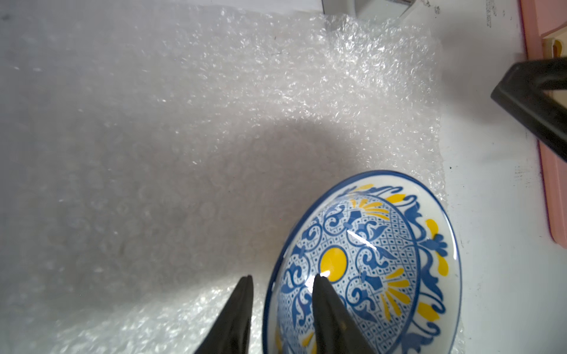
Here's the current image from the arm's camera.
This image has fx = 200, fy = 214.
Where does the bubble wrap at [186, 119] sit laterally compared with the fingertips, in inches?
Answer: 2.2 inches left
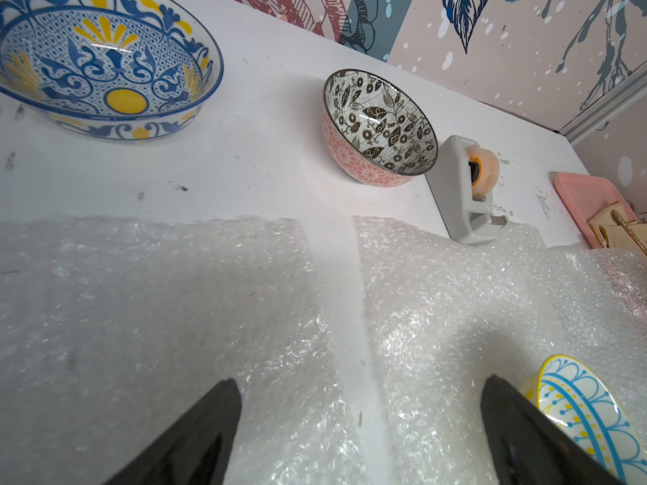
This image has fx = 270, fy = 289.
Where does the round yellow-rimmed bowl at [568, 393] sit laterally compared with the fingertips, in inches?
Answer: 6.9 inches right
